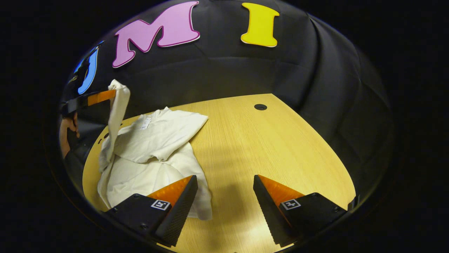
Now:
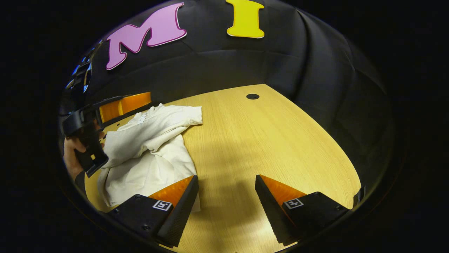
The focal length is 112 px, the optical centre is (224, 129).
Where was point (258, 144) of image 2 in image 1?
[267, 157]
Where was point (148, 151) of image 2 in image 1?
[155, 158]
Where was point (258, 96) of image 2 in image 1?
[265, 107]
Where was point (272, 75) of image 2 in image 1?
[280, 85]
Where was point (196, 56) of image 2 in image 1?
[207, 61]
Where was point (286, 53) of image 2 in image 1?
[295, 64]
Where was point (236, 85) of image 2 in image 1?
[244, 93]
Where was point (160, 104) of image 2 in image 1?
[166, 107]
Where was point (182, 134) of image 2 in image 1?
[190, 142]
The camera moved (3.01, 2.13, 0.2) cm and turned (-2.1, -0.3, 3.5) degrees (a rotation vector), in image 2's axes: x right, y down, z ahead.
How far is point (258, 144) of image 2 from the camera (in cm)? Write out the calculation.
Match in image 1: (267, 157)
Lens distortion: too large to triangulate
Estimated depth: about 25.4 cm
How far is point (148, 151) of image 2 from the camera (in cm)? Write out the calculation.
Match in image 1: (155, 158)
Lens distortion: too large to triangulate
Estimated depth: about 26.2 cm
